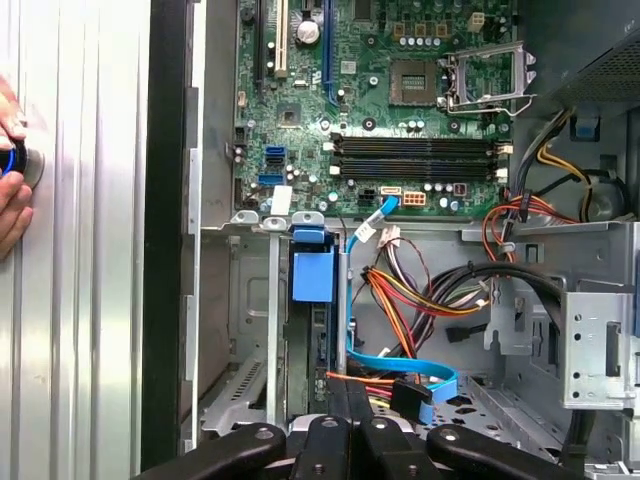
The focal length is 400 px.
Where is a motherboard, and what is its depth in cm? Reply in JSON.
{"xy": [367, 104], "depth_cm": 34.9}
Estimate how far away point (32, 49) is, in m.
0.376
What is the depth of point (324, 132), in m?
0.351
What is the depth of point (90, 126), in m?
0.377
